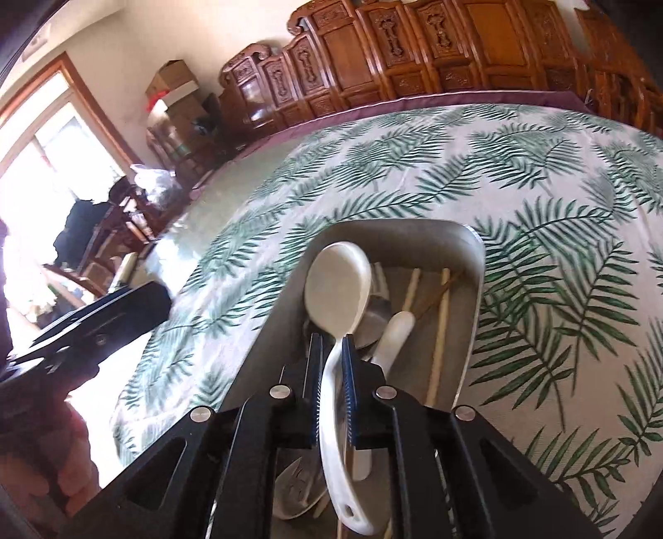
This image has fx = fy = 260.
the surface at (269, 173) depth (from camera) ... 0.51 m
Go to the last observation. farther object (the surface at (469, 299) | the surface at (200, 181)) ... The surface at (200, 181)
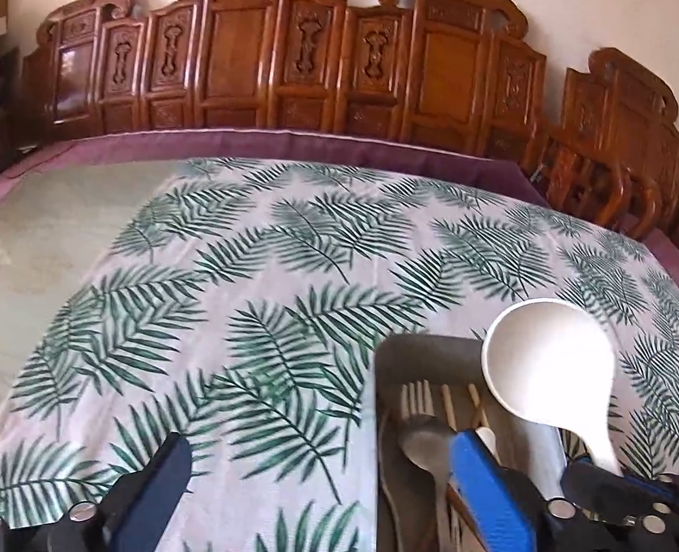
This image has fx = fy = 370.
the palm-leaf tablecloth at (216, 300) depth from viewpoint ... 0.32 m
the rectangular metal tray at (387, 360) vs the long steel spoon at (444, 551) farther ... The rectangular metal tray
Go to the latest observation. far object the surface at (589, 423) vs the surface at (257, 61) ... The surface at (257, 61)
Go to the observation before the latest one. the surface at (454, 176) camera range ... 0.25 m
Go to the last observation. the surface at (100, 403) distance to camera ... 0.22 m
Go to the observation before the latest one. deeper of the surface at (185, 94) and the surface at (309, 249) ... The surface at (185, 94)
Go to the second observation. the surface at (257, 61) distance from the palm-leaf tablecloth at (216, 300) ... 1.08 m
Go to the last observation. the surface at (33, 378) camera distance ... 0.22 m
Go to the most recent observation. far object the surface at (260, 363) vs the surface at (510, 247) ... The surface at (510, 247)
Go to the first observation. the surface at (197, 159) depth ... 1.42 m
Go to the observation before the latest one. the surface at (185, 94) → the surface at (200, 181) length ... 0.75 m
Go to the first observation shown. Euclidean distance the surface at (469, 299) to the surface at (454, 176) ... 0.17 m
